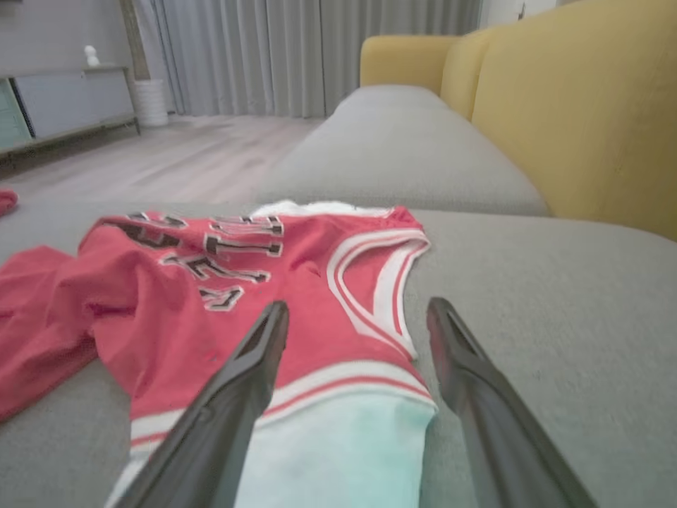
Range to the surface at <233, 269> (feet)? Digits only.
Answer:
0.9
Range to the surface at <652, 131> (feet)? Digits only.
Answer:
1.6
Range to the pale wooden floor at <183, 156> (feet)? Digits only.
Answer:
7.4
Range to the surface at <199, 24> (feet)? Digits only.
Answer:
11.3
Range to the surface at <199, 140> (feet)? Digits only.
Answer:
8.8
Range to the surface at <360, 126> (feet)? Digits only.
Answer:
3.4
Tell me whether the surface at <65, 156> is closer to the camera than the surface at <446, 189>. Return a boolean.
Answer:
False
